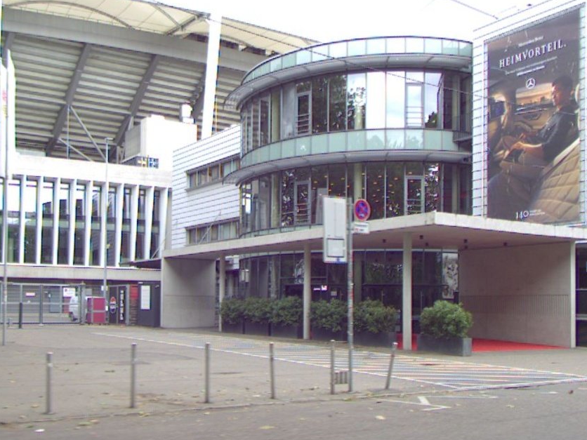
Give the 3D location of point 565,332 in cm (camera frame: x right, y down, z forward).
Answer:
(1102, 448, 2973)

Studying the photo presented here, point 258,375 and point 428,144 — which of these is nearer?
point 258,375

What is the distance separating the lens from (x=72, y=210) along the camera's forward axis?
62.5 metres

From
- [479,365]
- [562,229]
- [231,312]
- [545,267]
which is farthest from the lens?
[231,312]

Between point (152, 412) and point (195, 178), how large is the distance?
159ft

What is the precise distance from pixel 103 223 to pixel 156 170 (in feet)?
23.9

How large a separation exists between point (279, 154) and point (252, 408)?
26.7 meters

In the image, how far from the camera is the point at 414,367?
1771 centimetres

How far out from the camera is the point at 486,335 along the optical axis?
31512 millimetres

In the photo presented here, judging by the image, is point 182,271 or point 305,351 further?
point 182,271

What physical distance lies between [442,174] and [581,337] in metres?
11.0

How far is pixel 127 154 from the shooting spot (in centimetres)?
7506

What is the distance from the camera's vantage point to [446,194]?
43.3 m

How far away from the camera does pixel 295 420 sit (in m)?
9.31

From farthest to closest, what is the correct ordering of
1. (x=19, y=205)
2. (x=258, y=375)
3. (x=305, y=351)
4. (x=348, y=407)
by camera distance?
(x=19, y=205) > (x=305, y=351) > (x=258, y=375) > (x=348, y=407)

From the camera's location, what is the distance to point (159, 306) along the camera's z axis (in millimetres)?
39498

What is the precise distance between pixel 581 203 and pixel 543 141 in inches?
128

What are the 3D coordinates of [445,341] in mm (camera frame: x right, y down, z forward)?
(5163, 4031, 24376)

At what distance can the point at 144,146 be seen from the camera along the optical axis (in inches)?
2833

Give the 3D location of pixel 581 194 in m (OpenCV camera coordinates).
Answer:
(11.80, -0.93, 30.77)

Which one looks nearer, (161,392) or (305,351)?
(161,392)

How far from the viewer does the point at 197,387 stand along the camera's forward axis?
12.9 meters

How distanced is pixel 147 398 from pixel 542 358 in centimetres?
1409
